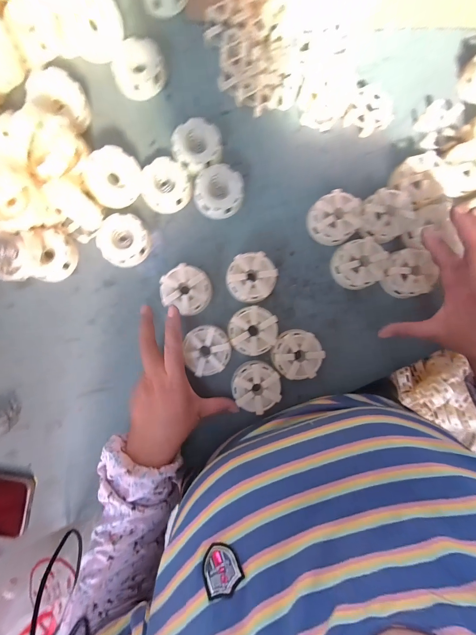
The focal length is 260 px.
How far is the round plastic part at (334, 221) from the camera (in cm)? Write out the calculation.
Edge pixels: (334, 189), (334, 246)
Physical span ≈ 7.8 cm
Apparent span = 246 - 189 = 57 px
Depth = focal length · physical span / apparent span = 260 · 7.8 / 57 = 35.6 cm
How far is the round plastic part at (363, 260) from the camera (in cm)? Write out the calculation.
Edge pixels: (330, 263), (388, 263)
Physical span ≈ 8.0 cm
Apparent span = 388 - 330 = 58 px
Depth = focal length · physical span / apparent span = 260 · 8.0 / 58 = 35.9 cm
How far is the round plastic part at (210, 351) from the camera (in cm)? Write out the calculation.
Edge pixels: (207, 325), (207, 376)
Physical span ≈ 7.1 cm
Apparent span = 376 - 325 = 51 px
Depth = focal length · physical span / apparent span = 260 · 7.1 / 51 = 36.2 cm
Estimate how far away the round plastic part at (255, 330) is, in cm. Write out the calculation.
Edge pixels: (252, 305), (252, 356)
Physical span ≈ 7.0 cm
Apparent span = 356 - 305 = 51 px
Depth = focal length · physical span / apparent span = 260 · 7.0 / 51 = 35.7 cm
